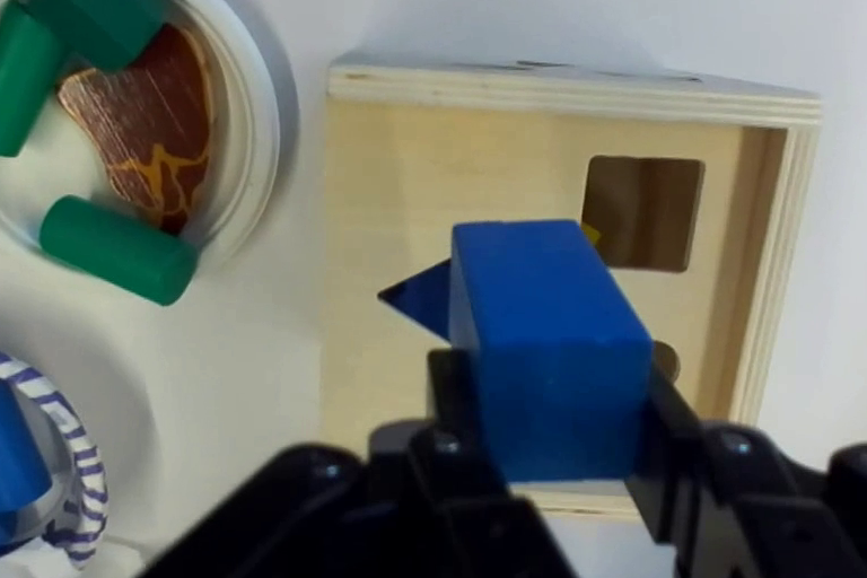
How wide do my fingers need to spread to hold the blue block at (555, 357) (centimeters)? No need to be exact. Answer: 3 centimeters
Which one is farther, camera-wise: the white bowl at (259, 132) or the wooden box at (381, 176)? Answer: the white bowl
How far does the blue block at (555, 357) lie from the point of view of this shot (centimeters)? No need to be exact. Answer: 14 centimeters
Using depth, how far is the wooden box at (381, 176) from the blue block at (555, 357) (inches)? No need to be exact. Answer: 4 inches
